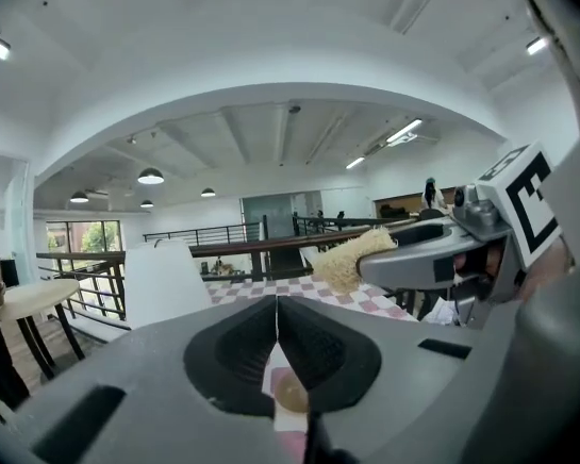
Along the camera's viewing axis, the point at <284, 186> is 5.7 meters out.
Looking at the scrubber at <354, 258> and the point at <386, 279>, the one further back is the scrubber at <354, 258>.
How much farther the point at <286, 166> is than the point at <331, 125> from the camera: 2.0 meters.
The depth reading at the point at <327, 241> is 1.1 meters.
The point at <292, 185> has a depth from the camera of 5.8 meters.
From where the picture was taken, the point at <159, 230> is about 5.3 meters away.
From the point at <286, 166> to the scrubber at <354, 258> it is 6.0 meters.
